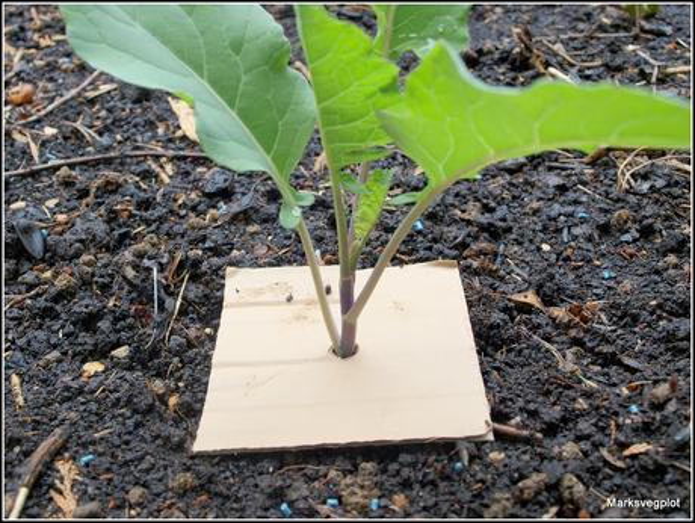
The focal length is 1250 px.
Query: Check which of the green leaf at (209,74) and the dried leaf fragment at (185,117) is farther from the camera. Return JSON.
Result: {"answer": "dried leaf fragment"}
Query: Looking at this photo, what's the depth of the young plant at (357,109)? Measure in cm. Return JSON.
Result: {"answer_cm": 50.1}
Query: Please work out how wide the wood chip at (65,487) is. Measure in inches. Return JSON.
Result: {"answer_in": 0.3}
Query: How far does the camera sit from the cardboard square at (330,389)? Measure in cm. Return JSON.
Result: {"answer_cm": 56.4}
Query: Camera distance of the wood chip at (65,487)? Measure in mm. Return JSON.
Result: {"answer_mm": 538}
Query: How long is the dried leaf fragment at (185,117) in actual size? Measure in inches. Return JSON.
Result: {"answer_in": 1.2}
